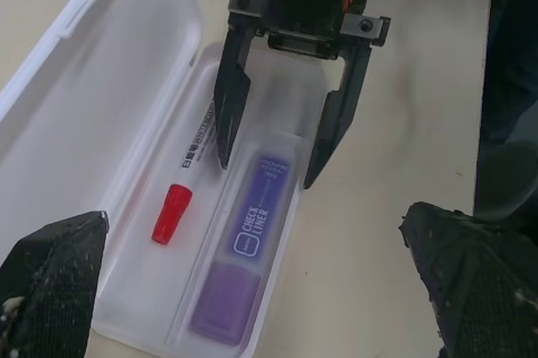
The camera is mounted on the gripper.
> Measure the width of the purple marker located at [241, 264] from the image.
Around 1.1 inches, I'd say.
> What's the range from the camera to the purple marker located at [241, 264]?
It's roughly 8.7 inches from the lens.
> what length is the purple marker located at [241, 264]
My estimate is 4.0 inches.
